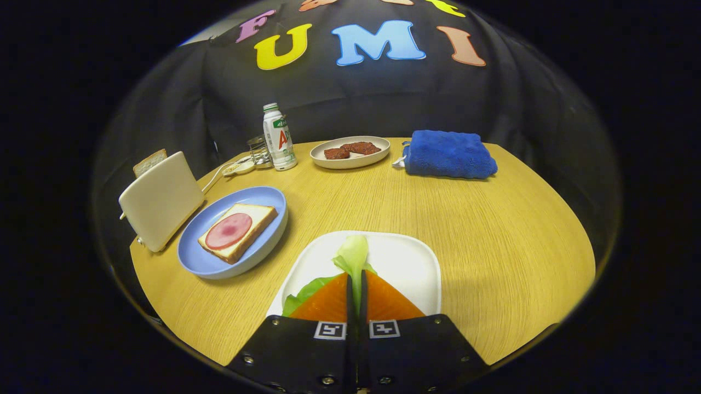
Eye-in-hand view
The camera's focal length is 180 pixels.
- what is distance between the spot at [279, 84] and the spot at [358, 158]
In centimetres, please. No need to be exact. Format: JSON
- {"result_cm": 70}
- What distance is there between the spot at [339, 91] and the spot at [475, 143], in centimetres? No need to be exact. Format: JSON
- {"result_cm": 58}
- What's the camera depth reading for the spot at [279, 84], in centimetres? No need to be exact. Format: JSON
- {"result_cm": 60}
